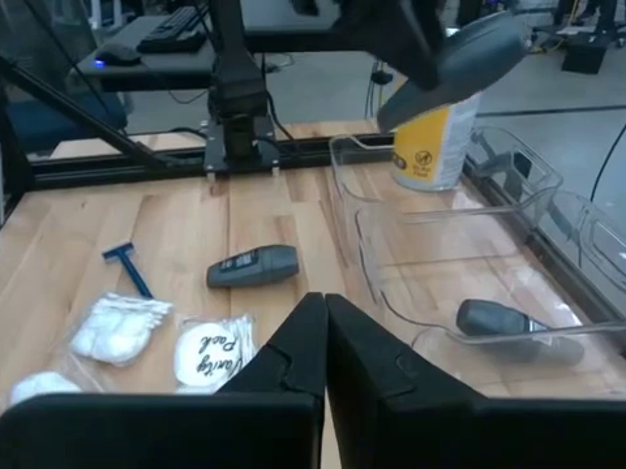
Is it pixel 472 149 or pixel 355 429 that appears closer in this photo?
pixel 355 429

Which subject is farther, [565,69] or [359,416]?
[565,69]

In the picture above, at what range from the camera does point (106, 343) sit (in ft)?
1.340

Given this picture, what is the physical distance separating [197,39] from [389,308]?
0.913 m

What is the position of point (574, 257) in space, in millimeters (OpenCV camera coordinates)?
(297, 26, 494)

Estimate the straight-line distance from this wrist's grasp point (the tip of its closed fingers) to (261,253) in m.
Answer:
0.385

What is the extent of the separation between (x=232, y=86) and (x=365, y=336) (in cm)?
60.1

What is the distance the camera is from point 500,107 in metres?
3.185

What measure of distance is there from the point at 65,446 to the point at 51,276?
0.569m

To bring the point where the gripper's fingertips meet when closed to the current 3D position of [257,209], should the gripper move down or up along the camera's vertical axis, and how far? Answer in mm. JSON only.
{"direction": "up", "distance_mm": 57}

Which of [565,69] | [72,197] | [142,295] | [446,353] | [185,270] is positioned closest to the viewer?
[446,353]

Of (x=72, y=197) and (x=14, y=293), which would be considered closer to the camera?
(x=14, y=293)

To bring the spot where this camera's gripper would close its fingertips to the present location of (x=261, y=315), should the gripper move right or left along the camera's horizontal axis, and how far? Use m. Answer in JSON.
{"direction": "left", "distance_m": 0.062}

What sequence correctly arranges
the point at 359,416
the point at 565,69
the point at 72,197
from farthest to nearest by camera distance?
the point at 565,69 → the point at 72,197 → the point at 359,416

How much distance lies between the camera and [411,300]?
48.8cm

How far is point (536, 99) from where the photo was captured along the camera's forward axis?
3.290m

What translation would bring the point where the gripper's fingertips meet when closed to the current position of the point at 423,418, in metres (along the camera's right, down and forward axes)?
(0.008, 0.001, -0.062)

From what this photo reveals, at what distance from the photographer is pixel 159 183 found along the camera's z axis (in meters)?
0.688

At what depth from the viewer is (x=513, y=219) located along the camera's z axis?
59.4cm

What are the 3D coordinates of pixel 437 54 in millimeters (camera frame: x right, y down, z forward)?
(85, -124, 293)

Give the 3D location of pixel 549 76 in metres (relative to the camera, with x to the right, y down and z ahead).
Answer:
(2.019, -1.355, 3.701)

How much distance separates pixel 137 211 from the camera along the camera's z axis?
0.620 metres

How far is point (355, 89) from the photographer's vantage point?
319.3 centimetres

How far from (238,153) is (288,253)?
0.268 m

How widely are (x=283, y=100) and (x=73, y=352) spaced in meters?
2.822

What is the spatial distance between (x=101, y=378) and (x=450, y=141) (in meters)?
0.537

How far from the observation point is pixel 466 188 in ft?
2.226
